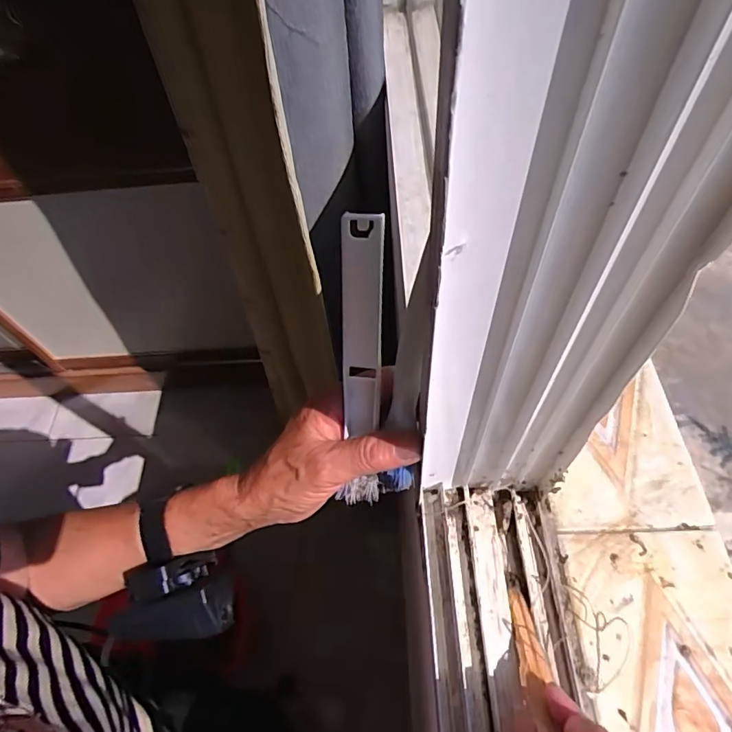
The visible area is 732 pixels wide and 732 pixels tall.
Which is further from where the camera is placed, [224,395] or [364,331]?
[224,395]

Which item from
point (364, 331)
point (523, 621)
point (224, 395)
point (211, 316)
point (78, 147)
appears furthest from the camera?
point (224, 395)

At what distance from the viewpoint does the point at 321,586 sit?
1.354 meters

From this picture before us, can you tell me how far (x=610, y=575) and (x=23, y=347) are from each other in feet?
5.073

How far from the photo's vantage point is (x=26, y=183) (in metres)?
0.883

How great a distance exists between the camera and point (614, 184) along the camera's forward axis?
0.395 ft

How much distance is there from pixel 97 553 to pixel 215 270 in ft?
2.812

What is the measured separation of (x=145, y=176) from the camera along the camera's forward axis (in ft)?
2.851

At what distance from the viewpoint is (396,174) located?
0.479 metres

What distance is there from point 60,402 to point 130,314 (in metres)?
0.463

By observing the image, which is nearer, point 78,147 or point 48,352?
point 78,147

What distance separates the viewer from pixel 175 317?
1.259 meters

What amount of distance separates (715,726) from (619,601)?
6.6cm

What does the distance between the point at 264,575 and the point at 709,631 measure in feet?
4.076

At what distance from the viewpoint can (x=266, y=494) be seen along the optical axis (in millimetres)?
274

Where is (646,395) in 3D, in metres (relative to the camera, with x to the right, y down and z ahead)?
(0.197, 0.021, 0.347)

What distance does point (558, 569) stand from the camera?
0.295m

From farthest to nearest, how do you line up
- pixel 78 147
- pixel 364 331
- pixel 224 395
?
pixel 224 395 → pixel 78 147 → pixel 364 331

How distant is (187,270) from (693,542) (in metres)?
1.052

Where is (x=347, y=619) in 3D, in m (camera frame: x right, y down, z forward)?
(-0.048, 0.663, 1.296)

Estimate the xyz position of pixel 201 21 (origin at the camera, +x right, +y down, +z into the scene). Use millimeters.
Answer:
(-143, -299, 429)

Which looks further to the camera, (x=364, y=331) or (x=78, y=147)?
(x=78, y=147)

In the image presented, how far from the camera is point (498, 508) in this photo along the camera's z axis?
1.035 feet
